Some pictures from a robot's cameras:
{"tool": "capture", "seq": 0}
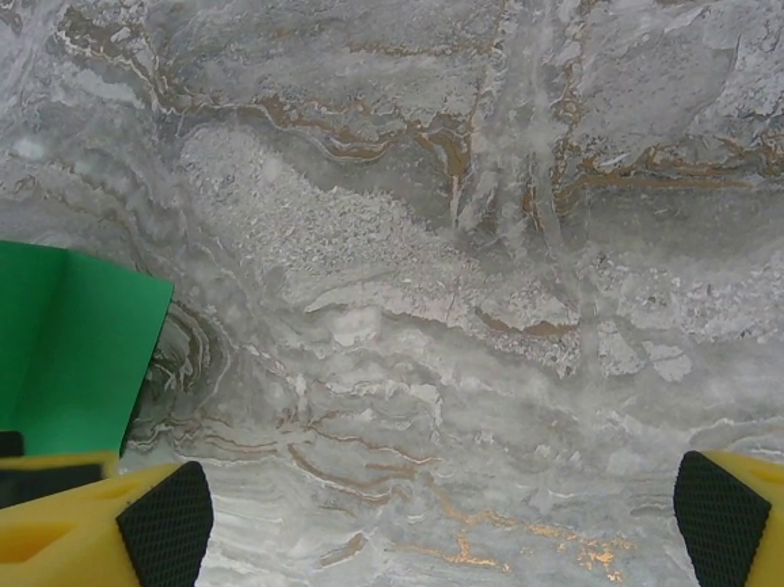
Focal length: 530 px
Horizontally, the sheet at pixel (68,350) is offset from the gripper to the left.
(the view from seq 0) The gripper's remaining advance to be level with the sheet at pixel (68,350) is 184 mm.
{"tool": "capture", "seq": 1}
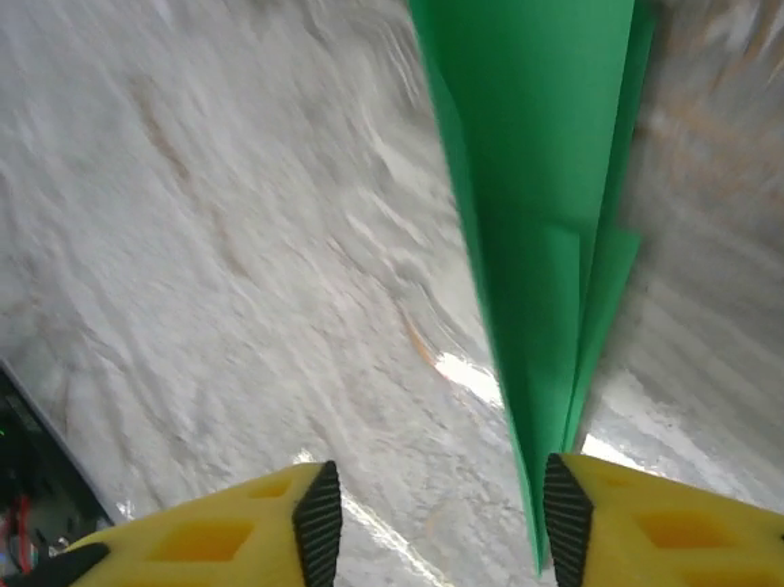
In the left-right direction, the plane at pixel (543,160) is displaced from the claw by 26 mm to the right.
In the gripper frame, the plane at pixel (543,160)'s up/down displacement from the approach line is 43 mm up.
